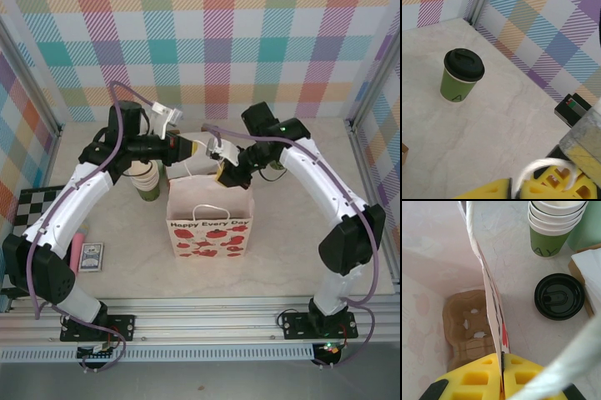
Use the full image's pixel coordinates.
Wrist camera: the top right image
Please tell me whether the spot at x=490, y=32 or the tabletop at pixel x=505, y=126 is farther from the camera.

the spot at x=490, y=32

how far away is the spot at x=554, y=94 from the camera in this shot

0.796 meters

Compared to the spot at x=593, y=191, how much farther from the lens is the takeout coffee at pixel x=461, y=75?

0.291 meters

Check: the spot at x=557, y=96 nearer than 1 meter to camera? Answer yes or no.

yes

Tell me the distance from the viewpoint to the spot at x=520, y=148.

0.526 meters

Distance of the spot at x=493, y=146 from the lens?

0.496 meters

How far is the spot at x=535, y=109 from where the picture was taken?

0.646 meters

